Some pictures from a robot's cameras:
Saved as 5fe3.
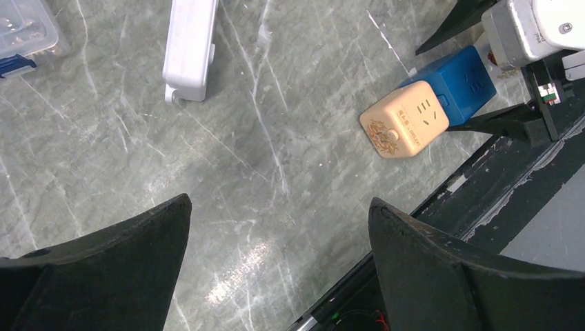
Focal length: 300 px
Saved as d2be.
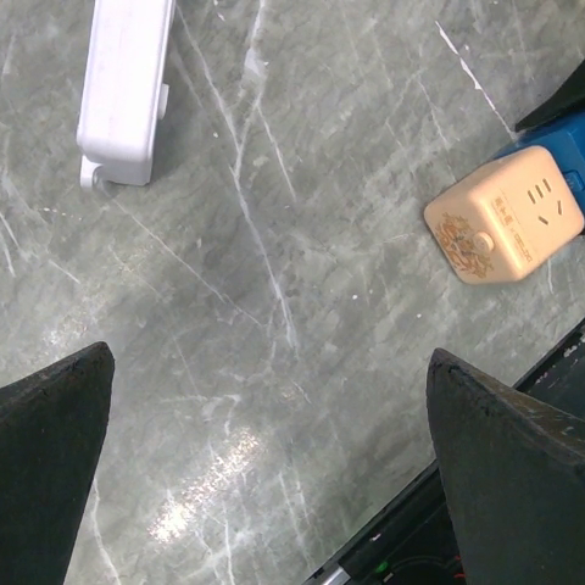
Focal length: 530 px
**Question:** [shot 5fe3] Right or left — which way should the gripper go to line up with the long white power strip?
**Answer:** Left

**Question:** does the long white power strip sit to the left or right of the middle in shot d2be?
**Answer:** Left

